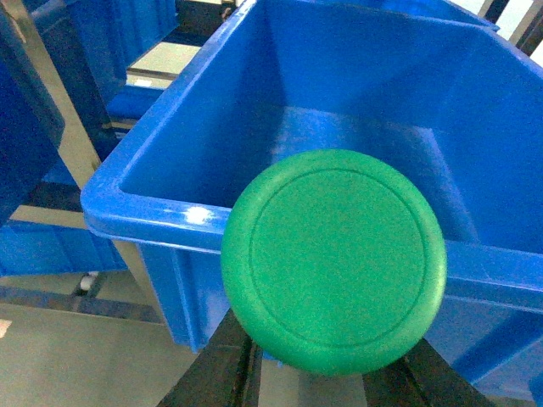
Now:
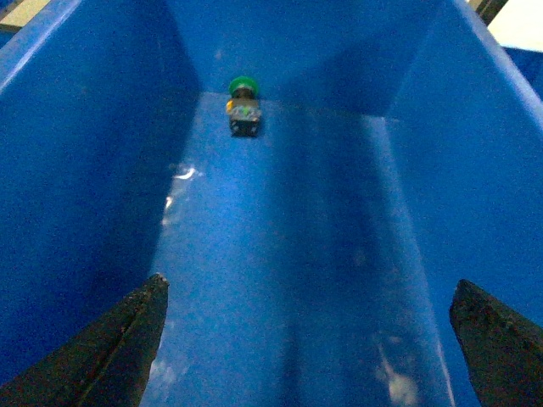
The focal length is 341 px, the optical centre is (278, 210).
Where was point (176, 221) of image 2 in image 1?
hidden
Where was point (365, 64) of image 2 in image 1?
[415, 84]
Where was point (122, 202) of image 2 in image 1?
[238, 166]
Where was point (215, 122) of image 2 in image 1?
[299, 124]
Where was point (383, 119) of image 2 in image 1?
[431, 130]
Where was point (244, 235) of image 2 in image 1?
hidden
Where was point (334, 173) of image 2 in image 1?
[394, 161]
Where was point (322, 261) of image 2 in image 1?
hidden
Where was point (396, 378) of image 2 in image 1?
hidden
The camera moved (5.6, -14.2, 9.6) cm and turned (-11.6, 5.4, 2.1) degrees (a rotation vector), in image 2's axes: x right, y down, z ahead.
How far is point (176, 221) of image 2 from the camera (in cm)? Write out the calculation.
In image 1: hidden, so can't triangulate
Depth ≈ 34.6 cm
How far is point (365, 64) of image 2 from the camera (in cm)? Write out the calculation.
In image 1: (415, 84)
Lens distortion: small
With the camera's turn undone = (415, 84) rotated by (11.6, -5.4, -2.1) degrees = (385, -1)
Disparity in y = -1 − 64 = -65 px
Pixels from centre = -1 − 210 = -211 px
Depth = (focal length × move down − pixels from centre × move ahead) / disparity = (341 × (-14.2) − (-211) × 9.6) / (-65) = (-4842.2 − (-2025.6)) / (-65) = -2816.6 / (-65) = 43.3 cm
